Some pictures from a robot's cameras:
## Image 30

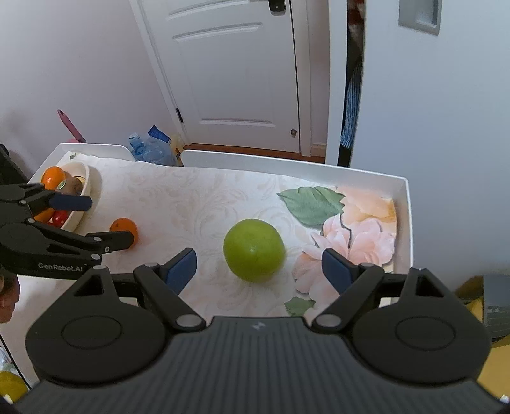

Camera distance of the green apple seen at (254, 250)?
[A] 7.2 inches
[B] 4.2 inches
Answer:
A
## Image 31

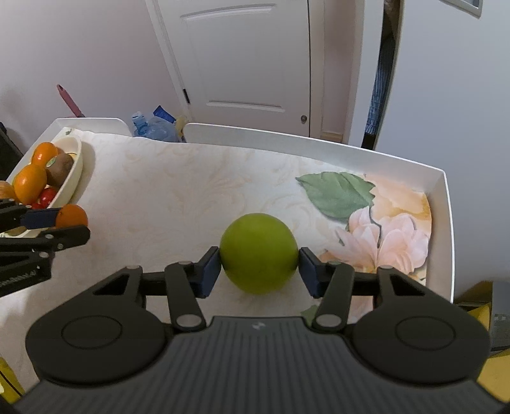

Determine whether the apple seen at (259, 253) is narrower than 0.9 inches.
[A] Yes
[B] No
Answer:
B
